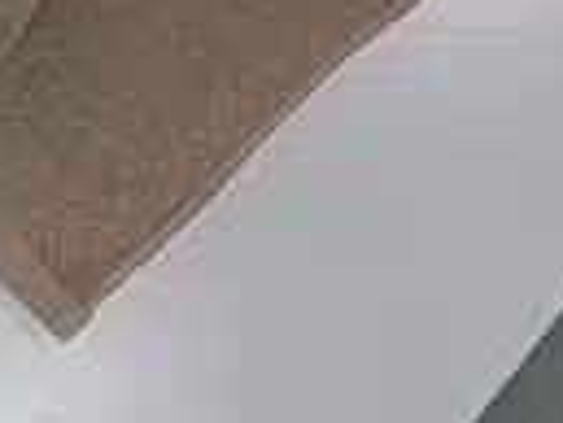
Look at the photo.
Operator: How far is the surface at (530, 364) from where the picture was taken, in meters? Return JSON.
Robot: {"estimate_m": 1.971}
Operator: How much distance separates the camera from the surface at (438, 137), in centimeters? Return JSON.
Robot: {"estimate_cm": 44.8}
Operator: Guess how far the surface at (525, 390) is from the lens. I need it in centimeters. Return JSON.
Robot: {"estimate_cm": 199.1}
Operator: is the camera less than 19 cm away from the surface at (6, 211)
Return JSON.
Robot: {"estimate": false}
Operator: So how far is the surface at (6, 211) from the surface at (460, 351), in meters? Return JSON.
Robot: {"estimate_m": 0.266}
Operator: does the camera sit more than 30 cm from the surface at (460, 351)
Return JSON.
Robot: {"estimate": true}
